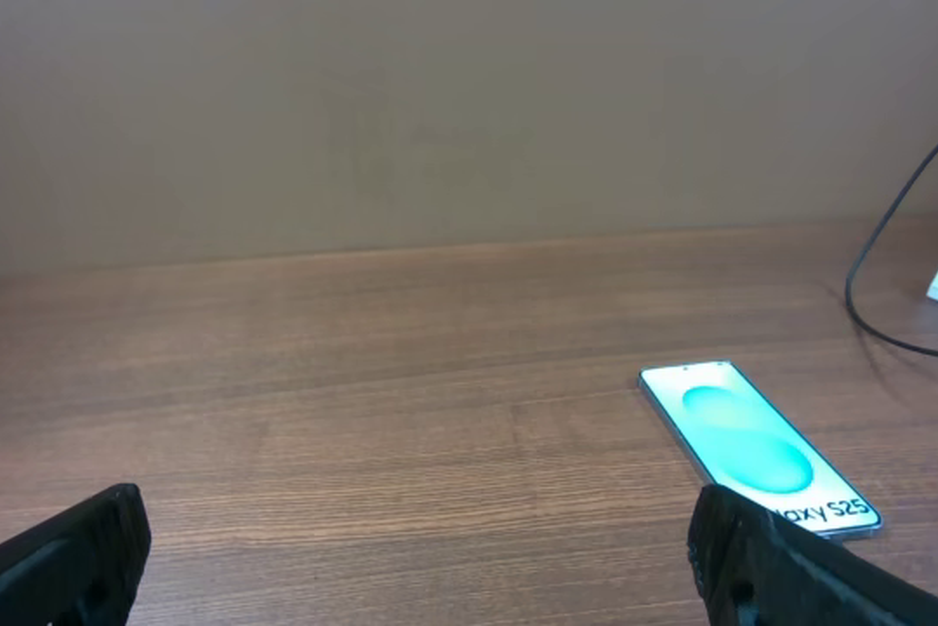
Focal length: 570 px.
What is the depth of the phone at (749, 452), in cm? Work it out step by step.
Actual size: about 14.0 cm
Endpoints: (667, 368), (831, 535)
Size in pixels = sqrt((831 - 667)^2 + (535 - 368)^2) = 234 px
Distance from the camera = focal length * actual size / size in pixels = 570 * 14.0 / 234 = 34.1 cm
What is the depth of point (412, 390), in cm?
40.2
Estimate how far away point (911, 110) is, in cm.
58.9
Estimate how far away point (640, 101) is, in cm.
56.3
